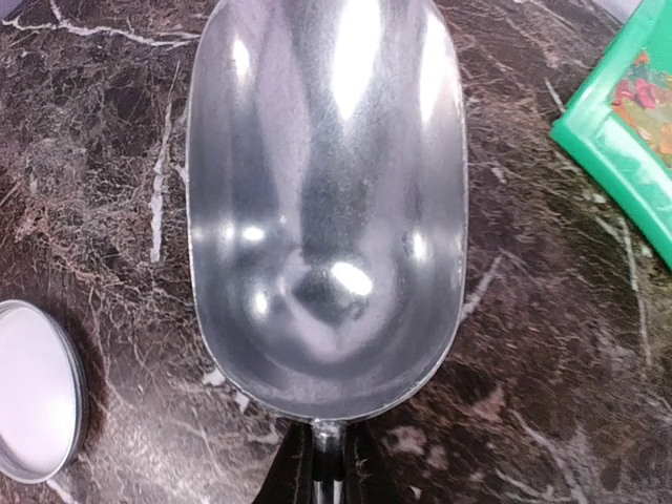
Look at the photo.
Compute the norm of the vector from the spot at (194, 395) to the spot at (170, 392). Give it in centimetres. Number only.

1.0

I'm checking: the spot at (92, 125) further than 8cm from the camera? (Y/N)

Y

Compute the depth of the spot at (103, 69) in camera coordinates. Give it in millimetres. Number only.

173

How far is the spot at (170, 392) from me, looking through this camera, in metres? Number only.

0.125

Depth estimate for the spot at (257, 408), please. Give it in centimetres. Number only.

12.4

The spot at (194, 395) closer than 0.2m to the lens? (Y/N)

Y

